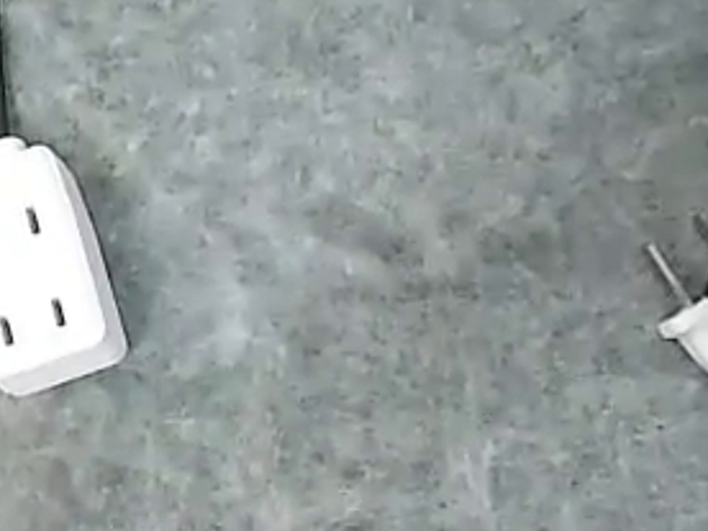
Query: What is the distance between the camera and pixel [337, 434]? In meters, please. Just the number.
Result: 0.251
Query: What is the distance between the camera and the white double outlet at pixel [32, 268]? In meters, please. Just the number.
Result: 0.243
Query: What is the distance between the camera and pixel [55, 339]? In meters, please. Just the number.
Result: 0.239
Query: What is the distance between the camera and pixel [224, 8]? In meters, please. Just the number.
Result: 0.274
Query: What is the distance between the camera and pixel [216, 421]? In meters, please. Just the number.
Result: 0.254
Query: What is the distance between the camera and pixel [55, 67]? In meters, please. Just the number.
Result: 0.275
